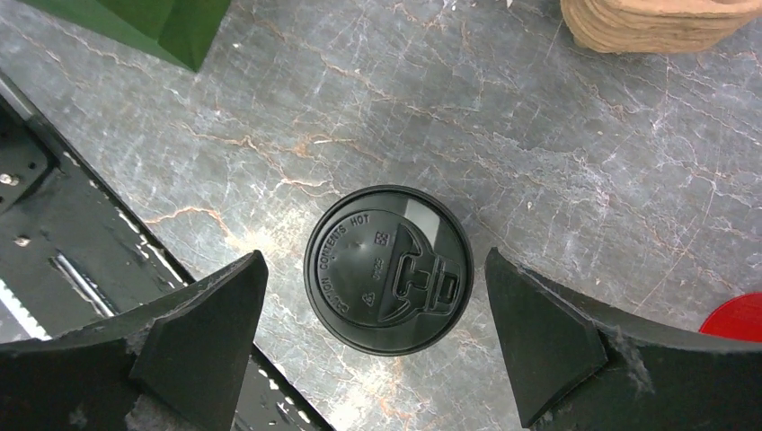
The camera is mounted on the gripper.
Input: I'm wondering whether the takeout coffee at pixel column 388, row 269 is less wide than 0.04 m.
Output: No
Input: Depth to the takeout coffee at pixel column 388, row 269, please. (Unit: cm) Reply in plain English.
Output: Relative to the camera, the takeout coffee at pixel column 388, row 269 sits at a depth of 19.6 cm.
